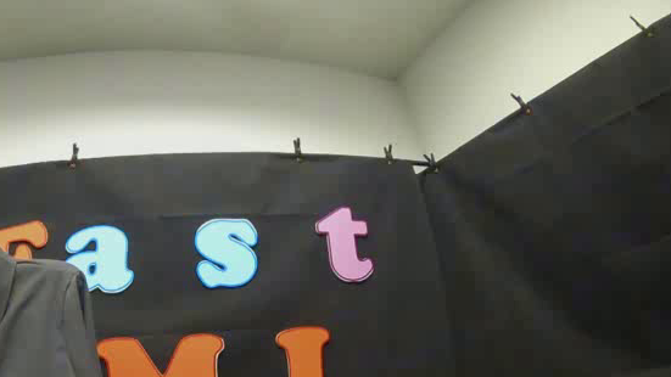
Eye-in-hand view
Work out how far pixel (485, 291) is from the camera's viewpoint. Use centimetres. 128.2 centimetres from the camera.
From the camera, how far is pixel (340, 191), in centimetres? Looks like 159.4 centimetres.
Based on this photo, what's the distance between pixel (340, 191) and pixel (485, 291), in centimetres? Around 70.0 centimetres, point to point.
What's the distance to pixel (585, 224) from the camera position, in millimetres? Approximately 995 millimetres.
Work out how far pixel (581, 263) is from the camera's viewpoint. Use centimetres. Roughly 97.6 centimetres.
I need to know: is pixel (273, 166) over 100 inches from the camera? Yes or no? No
